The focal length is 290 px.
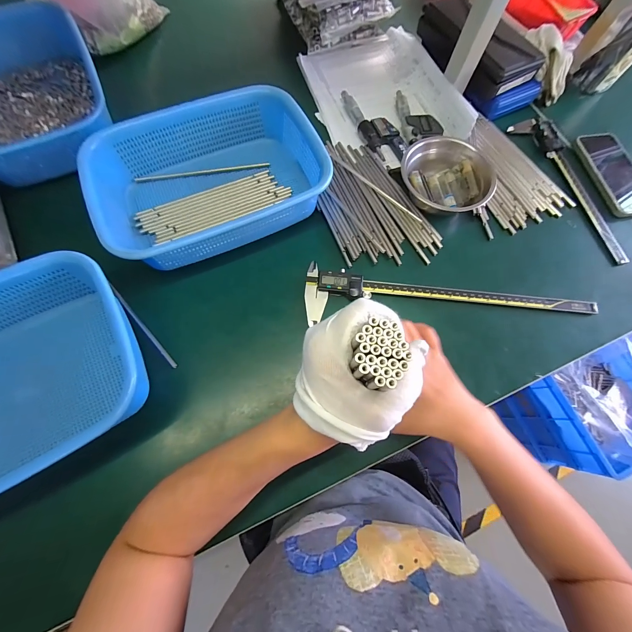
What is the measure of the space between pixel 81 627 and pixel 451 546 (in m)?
0.254

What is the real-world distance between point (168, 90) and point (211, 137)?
0.845 feet

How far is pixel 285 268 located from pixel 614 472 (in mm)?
936

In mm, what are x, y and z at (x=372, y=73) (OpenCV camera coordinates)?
(101, -431, 510)

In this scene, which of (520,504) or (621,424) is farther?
(621,424)

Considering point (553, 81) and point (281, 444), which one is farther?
point (553, 81)

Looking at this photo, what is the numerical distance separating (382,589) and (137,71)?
80.7 cm

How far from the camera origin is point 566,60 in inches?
17.30

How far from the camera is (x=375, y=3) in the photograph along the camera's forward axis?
0.481 m

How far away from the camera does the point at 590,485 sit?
129.7cm

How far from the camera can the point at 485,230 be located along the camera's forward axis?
1.370 ft

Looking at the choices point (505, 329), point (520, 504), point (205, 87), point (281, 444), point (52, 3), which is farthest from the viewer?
point (205, 87)

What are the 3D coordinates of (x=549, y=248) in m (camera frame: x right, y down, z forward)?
(0.342, -0.099, 0.419)

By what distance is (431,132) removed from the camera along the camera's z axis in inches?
17.63

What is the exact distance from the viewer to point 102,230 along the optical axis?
12.85 inches

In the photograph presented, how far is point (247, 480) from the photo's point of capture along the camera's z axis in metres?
0.216

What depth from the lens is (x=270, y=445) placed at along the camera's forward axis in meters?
0.207

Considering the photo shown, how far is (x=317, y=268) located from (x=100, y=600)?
35.8 cm

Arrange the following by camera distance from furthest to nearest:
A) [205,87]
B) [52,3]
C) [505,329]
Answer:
[205,87] → [52,3] → [505,329]

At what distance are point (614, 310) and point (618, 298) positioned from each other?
0.073ft

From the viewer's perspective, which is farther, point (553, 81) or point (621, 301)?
point (553, 81)

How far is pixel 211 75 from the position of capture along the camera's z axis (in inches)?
23.40

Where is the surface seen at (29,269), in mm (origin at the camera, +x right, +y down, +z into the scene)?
(-306, -50, 306)
